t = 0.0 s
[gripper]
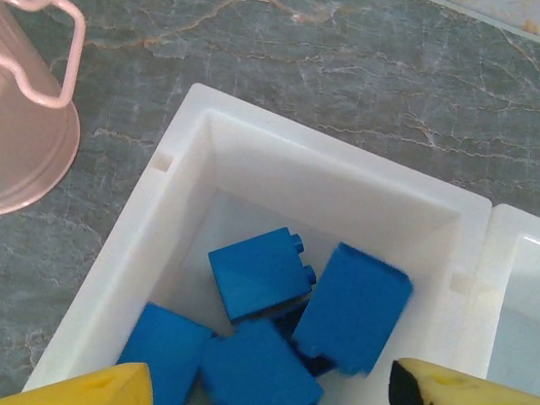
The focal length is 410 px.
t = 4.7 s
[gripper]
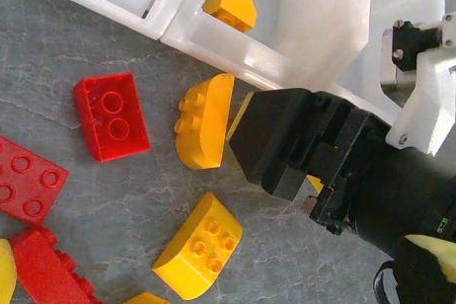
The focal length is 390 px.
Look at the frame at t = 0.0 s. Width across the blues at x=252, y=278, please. ~3.9 cm
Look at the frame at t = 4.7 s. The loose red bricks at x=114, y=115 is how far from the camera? ~22.5 cm
